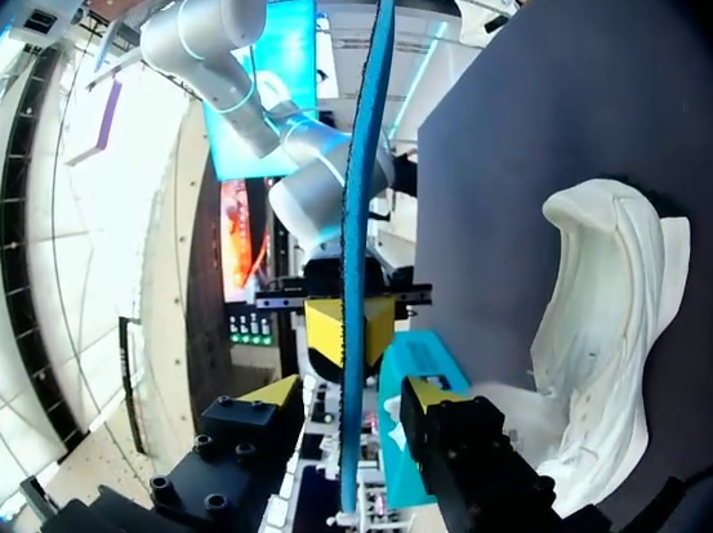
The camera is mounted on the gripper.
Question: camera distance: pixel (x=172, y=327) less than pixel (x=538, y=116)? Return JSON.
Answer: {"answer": false}

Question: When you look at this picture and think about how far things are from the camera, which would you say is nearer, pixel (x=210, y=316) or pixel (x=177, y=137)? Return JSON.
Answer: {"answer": "pixel (x=177, y=137)"}

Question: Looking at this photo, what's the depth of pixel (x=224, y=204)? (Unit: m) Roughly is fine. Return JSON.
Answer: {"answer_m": 6.0}

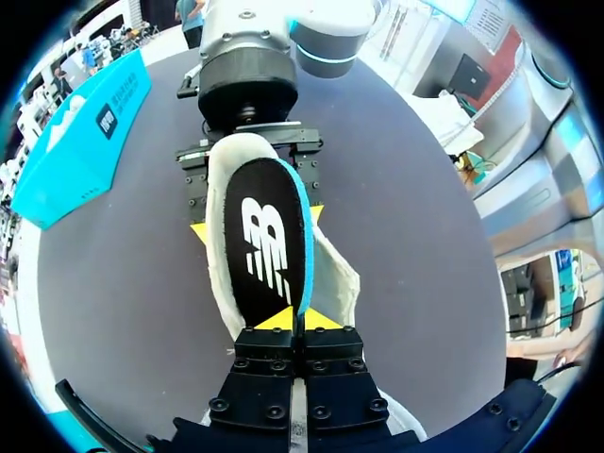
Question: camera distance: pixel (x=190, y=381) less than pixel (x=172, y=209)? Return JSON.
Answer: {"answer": true}

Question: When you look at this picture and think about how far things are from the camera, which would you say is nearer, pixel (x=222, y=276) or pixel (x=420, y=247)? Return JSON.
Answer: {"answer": "pixel (x=222, y=276)"}

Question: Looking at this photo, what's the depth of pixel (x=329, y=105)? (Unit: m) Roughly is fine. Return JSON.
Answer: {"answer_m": 0.3}

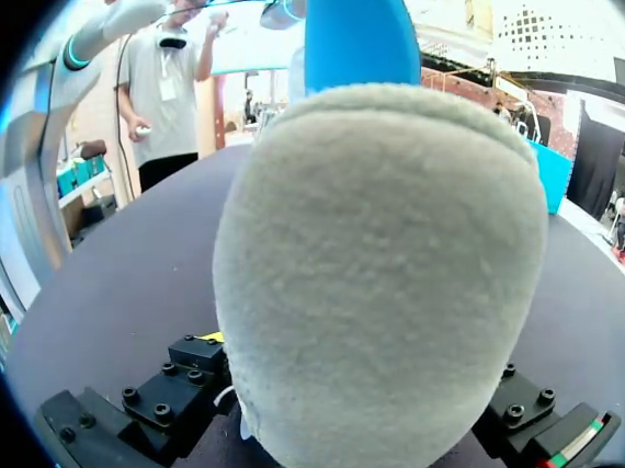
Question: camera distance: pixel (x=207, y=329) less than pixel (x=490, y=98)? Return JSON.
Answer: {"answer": true}

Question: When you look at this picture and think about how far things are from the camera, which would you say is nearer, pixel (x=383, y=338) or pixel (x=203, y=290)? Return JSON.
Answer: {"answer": "pixel (x=383, y=338)"}

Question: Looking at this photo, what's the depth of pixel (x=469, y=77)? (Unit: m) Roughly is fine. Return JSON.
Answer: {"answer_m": 4.0}

